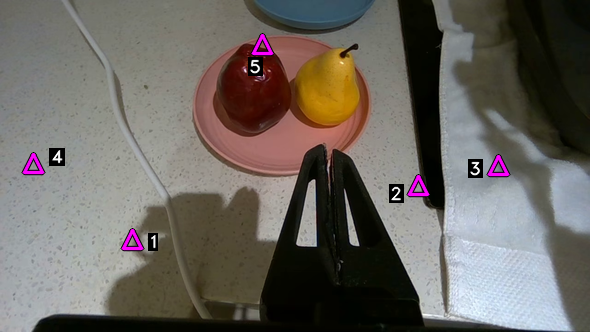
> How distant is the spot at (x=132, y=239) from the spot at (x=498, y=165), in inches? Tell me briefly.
The distance is about 14.9 in.
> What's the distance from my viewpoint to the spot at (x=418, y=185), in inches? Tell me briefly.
Looks like 12.6 in.
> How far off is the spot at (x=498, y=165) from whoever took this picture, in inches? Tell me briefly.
The depth is 12.7 in.
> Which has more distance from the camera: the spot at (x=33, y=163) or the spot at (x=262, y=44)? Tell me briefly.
It's the spot at (x=262, y=44).
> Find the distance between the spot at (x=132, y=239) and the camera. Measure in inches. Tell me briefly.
10.9 in.
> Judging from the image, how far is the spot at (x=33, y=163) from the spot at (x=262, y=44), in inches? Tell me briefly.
Straight line: 11.3 in.
